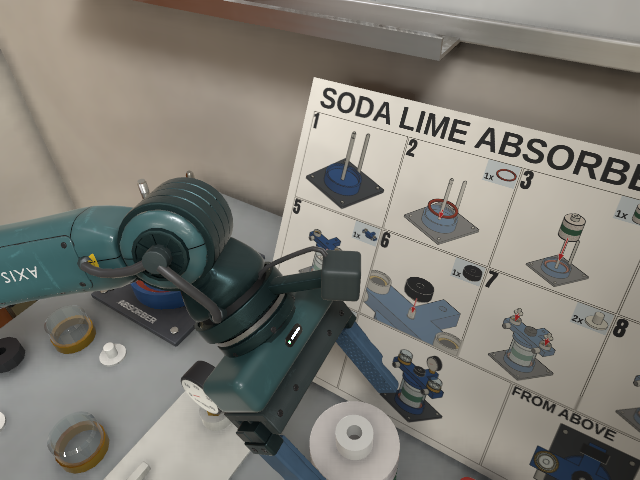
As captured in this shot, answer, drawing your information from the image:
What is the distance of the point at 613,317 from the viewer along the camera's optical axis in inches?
15.38

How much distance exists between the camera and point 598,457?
0.41 m

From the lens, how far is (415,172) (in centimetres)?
45.2

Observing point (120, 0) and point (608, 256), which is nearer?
point (608, 256)

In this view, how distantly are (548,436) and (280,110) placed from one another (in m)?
0.46

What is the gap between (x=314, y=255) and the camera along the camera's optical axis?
516 millimetres

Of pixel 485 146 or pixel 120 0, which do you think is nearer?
pixel 485 146

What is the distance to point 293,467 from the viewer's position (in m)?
0.34

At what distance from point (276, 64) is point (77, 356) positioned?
0.41 m

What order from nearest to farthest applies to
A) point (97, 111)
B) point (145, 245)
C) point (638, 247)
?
point (145, 245), point (638, 247), point (97, 111)

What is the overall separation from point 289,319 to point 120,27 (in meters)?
0.57

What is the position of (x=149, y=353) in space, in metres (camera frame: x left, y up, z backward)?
(0.195, -0.130, -0.581)

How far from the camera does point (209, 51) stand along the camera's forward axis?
64.6 centimetres

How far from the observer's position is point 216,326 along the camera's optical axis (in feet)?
1.07

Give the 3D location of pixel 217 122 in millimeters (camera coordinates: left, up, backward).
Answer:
(146, 167, -721)

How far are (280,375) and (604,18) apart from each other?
354mm

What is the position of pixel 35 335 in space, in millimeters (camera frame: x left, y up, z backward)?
(341, -114, -608)

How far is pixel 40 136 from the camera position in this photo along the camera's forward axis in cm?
106.2

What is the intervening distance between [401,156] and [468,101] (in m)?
0.10

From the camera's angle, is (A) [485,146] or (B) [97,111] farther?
(B) [97,111]

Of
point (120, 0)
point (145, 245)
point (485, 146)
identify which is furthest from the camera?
point (120, 0)

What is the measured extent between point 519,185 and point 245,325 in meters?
0.25

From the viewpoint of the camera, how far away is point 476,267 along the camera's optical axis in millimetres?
437
